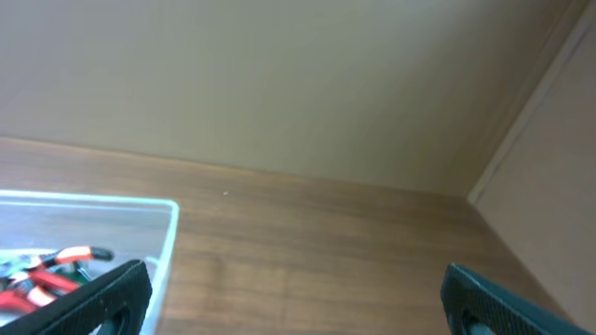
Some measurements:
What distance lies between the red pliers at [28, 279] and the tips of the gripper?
About 17.2 in from the red pliers at [28, 279].

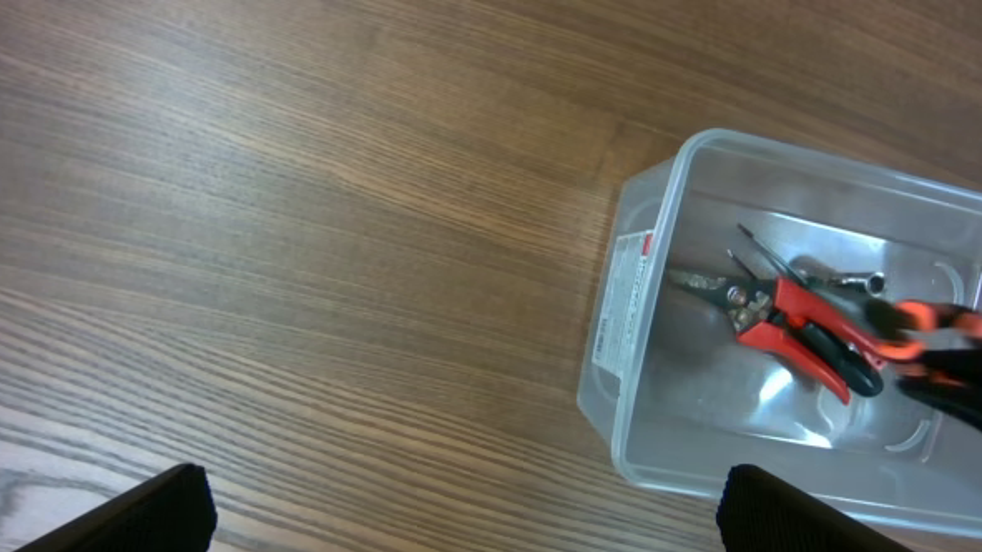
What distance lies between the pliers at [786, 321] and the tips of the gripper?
About 13.3 in from the pliers at [786, 321].

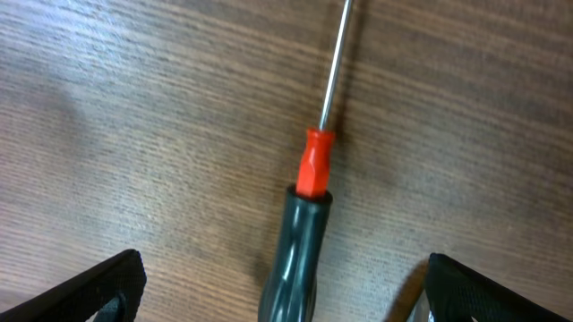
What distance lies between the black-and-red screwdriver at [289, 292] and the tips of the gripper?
About 0.9 in from the black-and-red screwdriver at [289, 292].

